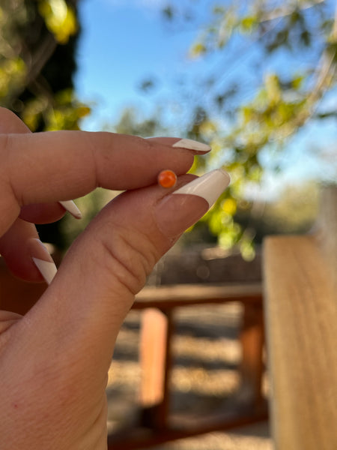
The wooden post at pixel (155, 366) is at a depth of 149.0 inches.
